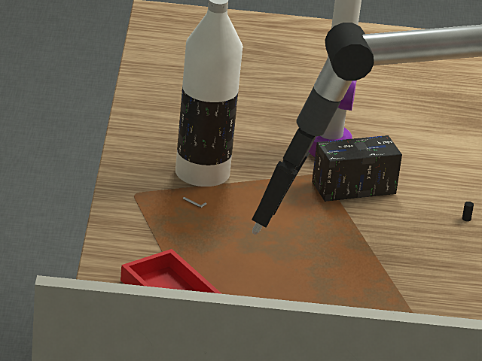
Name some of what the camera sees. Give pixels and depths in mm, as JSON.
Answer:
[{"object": "cap", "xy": [468, 211], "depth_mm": 3260}, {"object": "box", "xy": [356, 168], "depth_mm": 3264}]

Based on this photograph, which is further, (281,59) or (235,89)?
(281,59)

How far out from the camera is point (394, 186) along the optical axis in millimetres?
3308

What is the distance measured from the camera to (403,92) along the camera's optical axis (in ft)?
11.833

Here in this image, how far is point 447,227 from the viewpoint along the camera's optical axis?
325.0 cm

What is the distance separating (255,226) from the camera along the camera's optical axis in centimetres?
299.4

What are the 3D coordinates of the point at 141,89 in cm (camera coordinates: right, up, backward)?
(-17.0, 15.5, -353.3)

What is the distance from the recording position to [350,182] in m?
3.275

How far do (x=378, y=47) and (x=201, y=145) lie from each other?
499 mm

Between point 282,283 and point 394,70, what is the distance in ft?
2.365

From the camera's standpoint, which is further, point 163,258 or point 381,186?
point 381,186

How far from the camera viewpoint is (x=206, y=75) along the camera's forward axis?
3180 millimetres

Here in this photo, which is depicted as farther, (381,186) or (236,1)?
(236,1)

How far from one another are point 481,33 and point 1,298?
1656mm

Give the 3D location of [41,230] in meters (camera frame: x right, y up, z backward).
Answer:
(-0.429, -0.107, -4.446)

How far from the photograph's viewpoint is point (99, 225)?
124.74 inches

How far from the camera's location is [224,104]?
321.4 centimetres

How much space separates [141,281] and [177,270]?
83mm
